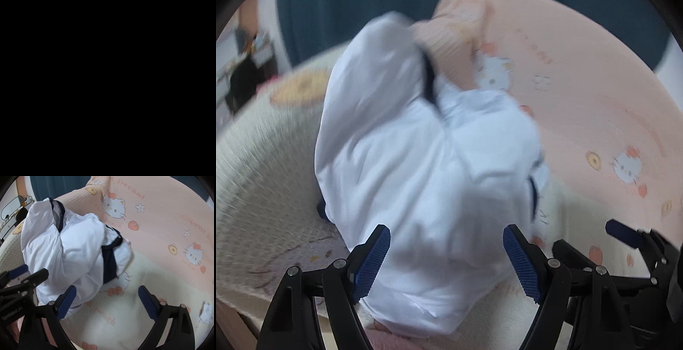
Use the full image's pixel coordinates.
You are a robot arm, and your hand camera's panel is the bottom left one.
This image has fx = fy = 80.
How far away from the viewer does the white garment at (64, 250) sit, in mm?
The camera is 162 mm from the white garment at (64, 250).

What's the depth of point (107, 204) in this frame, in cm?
I'd estimate 36 cm.

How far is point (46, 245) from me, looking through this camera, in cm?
Close to 15 cm.

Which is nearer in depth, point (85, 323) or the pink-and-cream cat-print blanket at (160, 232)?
Point (85, 323), it seems.

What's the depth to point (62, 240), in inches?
I'd estimate 7 in.

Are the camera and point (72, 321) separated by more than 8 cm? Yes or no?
yes

